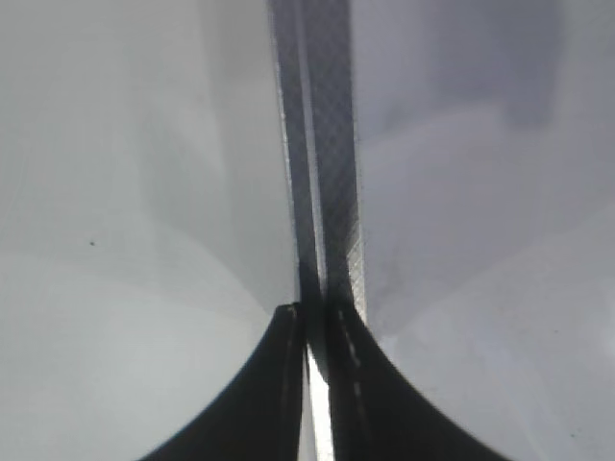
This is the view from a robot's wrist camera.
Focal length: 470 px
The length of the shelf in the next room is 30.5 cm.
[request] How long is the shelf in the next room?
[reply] 30.5 cm
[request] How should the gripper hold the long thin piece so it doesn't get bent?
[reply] Gently, without squeezing too hard.
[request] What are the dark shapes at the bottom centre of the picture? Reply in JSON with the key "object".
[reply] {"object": "gripper fingers"}
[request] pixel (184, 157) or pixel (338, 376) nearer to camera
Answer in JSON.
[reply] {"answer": "pixel (338, 376)"}
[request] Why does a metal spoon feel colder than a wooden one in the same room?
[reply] Metal conducts heat away from your hand faster than wood does.
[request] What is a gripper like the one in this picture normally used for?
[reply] It is used to grasp, hold and move objects.
